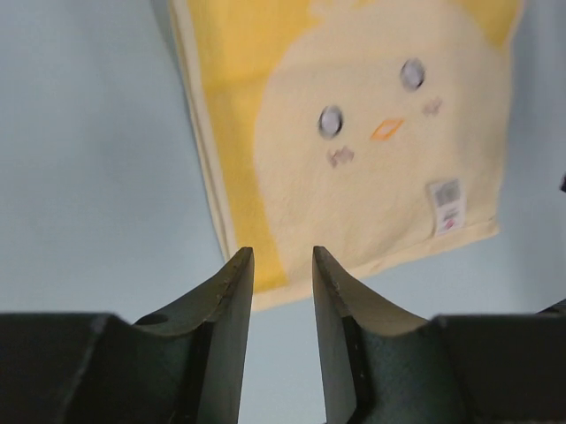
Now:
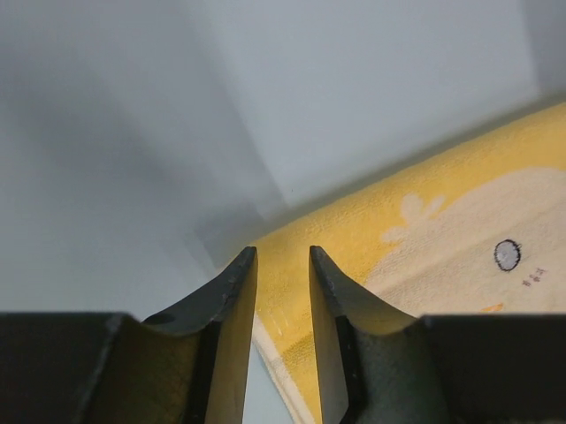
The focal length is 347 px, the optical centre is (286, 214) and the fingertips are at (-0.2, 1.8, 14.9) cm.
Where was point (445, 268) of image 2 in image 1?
[357, 63]
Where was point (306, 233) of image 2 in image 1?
out of view
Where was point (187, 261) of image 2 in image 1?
out of view
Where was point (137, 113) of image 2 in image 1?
out of view
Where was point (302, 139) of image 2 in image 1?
out of view
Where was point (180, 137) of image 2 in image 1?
out of view
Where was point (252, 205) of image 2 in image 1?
out of view
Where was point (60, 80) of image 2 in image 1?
out of view
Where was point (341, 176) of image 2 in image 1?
out of view
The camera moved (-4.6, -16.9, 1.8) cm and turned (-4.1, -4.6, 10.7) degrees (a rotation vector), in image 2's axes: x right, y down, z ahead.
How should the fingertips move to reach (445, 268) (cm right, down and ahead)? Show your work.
Same point in image 1: (357, 63)
Lens distortion: small
Without the rotation = (357, 63) rotated by (4.1, 4.6, -10.7) degrees = (356, 16)
Shift in y = 16 - 268 = -252 px
Pixels from centre = 16 - 214 = -198 px
Depth = (focal length * move down - pixels from centre * move ahead) / shift = (347 * (-16.9) - (-198) * 1.8) / (-252) = (-5864.3 - (-356.4)) / (-252) = -5507.9 / (-252) = 21.9 cm
Right of the camera = (x - centre x) * depth / focal length = (445 - 286) * 21.9 / 347 = 10.0 cm
Down from the camera = (y - centre y) * depth / focal length = (268 - 214) * 21.9 / 347 = 3.4 cm
Offset = (right, down, depth) - fingertips = (10.0, 3.4, 21.9) - (-0.2, 1.8, 14.9) = (10.2, 1.6, 7.0) cm
If I closed now, would that point be between the fingertips? no
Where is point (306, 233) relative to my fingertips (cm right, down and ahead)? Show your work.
Same point in image 1: out of view, so can't triangulate
Depth by eye: about 18.6 cm
Right of the camera = (x - centre x) * depth / focal length = (306 - 286) * 18.6 / 347 = 1.1 cm
Down from the camera = (y - centre y) * depth / focal length = (233 - 214) * 18.6 / 347 = 1.0 cm
Offset = (right, down, depth) - fingertips = (1.1, 1.0, 18.6) - (-0.2, 1.8, 14.9) = (1.3, -0.8, 3.7) cm
If I closed now, would that point be between the fingertips? no
